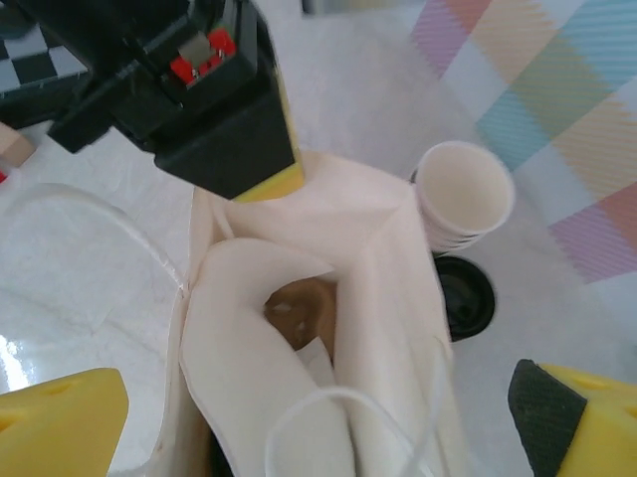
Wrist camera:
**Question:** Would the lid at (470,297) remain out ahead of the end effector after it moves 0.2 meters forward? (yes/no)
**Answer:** yes

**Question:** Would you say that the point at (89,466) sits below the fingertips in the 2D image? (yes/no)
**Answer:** yes

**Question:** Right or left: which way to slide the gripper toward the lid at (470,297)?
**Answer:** right

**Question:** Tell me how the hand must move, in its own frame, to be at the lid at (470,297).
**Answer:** 0.170 meters right, 0.176 meters down, 0.292 meters forward

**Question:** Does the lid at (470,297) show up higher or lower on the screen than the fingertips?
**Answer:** higher

